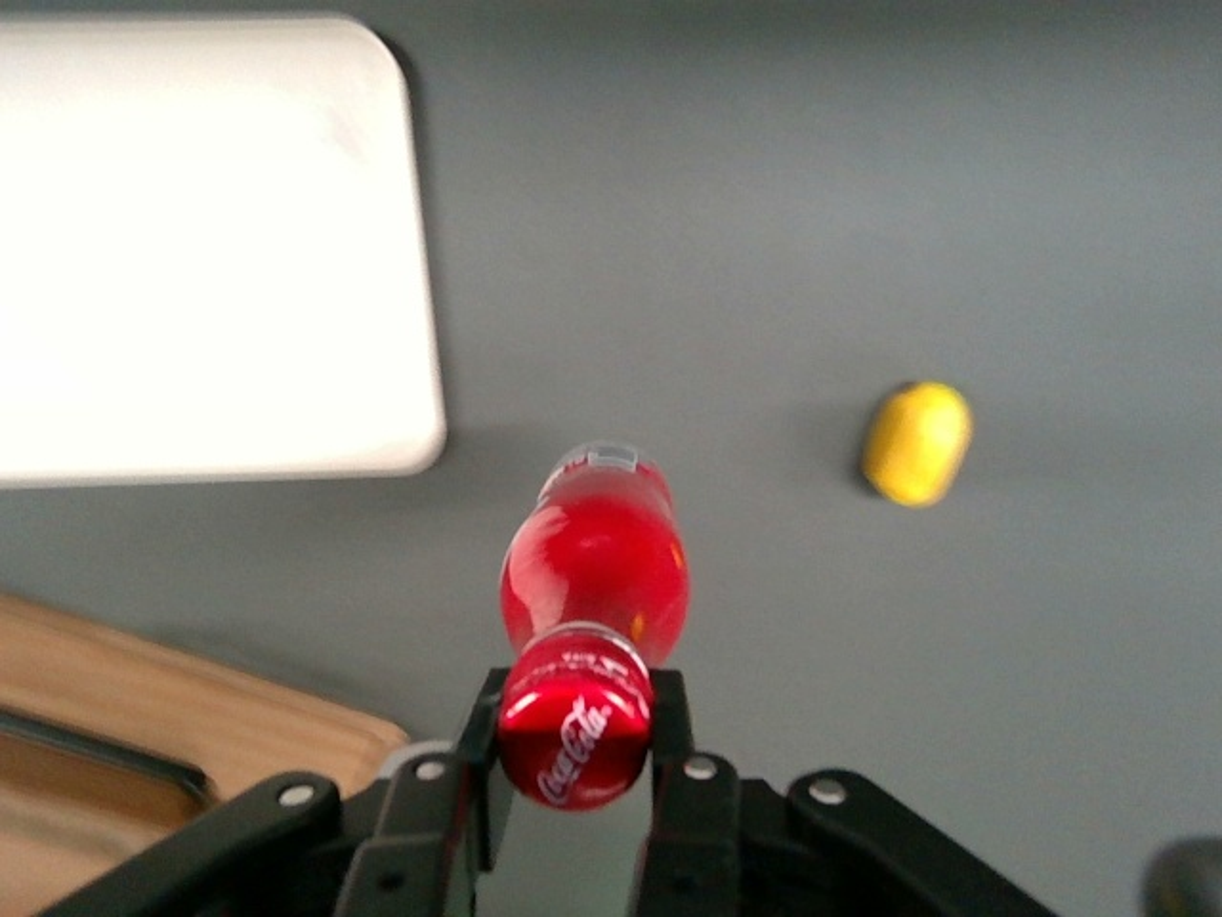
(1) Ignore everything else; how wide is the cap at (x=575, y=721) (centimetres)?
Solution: 2.6
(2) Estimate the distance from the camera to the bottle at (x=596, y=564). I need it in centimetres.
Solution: 17.8
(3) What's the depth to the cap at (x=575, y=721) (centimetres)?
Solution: 12.5
